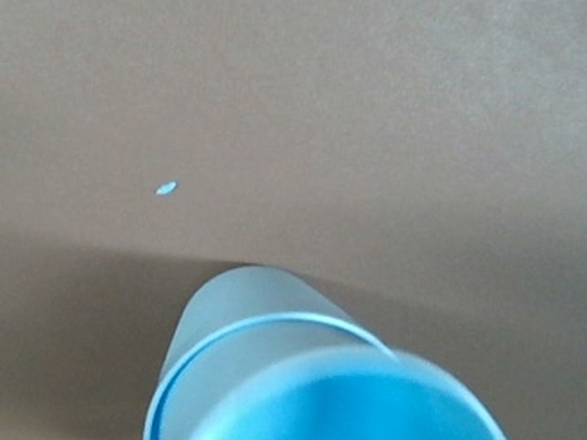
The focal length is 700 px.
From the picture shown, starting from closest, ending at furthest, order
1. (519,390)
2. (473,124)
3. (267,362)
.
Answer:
(267,362) < (473,124) < (519,390)

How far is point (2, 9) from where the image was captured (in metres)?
0.222

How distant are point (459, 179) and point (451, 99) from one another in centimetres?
2.9

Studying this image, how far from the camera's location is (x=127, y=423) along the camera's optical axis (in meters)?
0.260

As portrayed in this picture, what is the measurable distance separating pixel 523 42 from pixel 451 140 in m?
0.040

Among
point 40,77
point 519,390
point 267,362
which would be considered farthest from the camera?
point 519,390

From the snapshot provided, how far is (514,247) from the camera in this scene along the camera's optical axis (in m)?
0.271

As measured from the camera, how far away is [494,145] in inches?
10.26

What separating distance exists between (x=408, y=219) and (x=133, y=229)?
10.0cm

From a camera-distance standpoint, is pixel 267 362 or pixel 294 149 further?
pixel 294 149

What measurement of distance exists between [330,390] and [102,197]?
104 millimetres

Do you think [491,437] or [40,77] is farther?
[491,437]

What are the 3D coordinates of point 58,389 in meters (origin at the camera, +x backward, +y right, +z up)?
(-0.252, -0.089, -0.065)

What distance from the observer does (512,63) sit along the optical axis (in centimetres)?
25.5

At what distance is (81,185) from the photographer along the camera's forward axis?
0.782 feet

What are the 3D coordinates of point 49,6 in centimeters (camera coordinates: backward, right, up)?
(-22.5, -8.1, 7.1)

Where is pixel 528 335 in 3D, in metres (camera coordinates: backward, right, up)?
(-0.279, 0.090, -0.045)

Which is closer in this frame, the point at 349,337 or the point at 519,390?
the point at 349,337

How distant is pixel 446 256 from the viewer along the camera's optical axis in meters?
0.267

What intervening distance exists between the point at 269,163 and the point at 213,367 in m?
0.099

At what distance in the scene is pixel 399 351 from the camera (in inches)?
10.38

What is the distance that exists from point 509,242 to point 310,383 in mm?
93

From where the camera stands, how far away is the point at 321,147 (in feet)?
0.821
